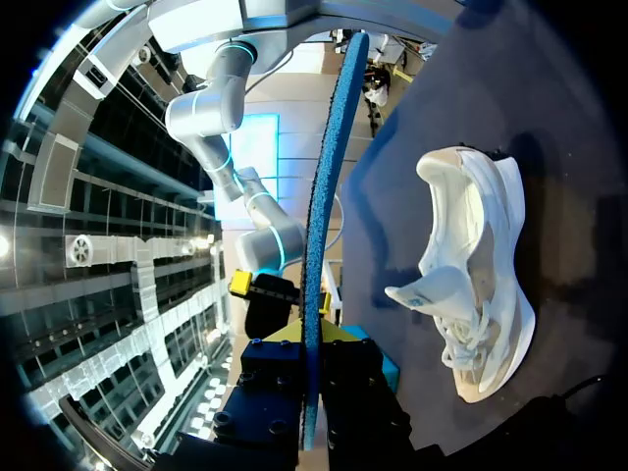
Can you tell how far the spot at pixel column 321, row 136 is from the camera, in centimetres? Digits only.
220.3

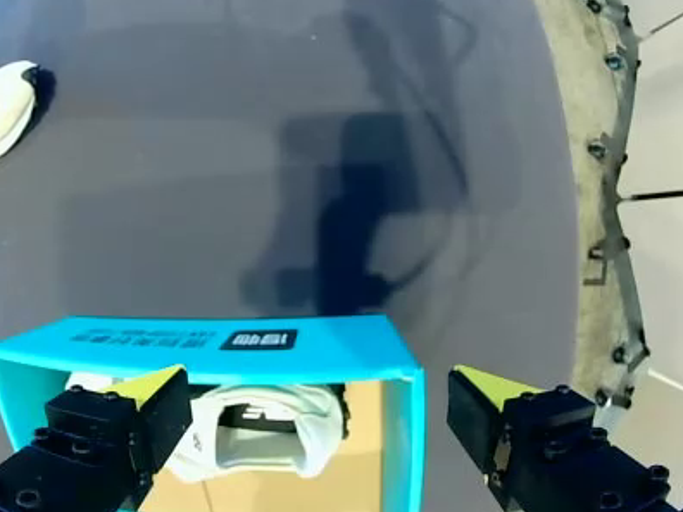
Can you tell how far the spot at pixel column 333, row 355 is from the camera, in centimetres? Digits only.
23.9

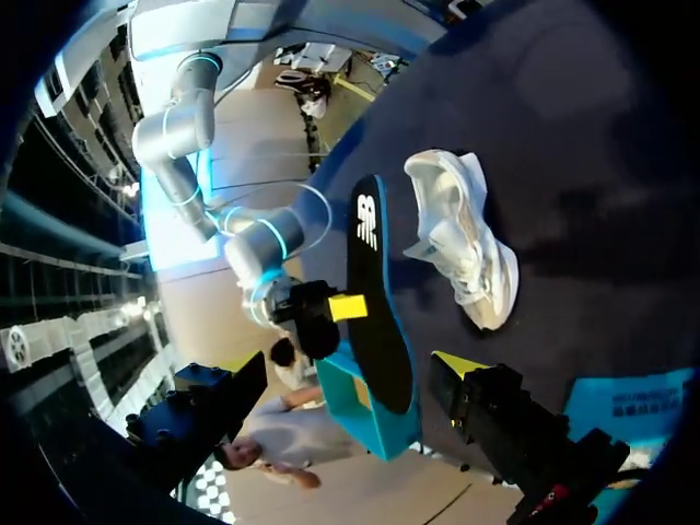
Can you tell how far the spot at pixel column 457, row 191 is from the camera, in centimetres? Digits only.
32.2

